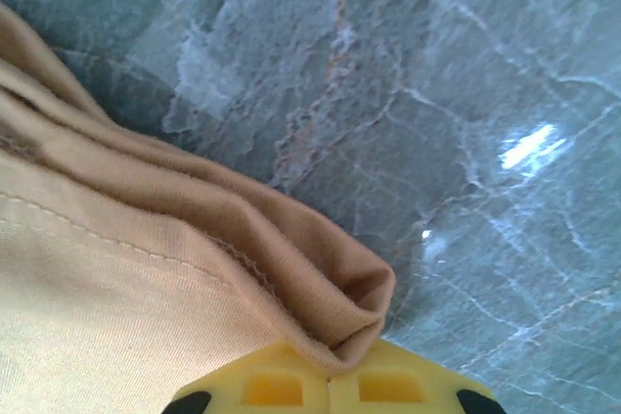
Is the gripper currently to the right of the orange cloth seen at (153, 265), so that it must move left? yes
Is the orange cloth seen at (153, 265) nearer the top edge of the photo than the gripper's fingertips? yes
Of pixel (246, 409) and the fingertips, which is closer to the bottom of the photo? pixel (246, 409)
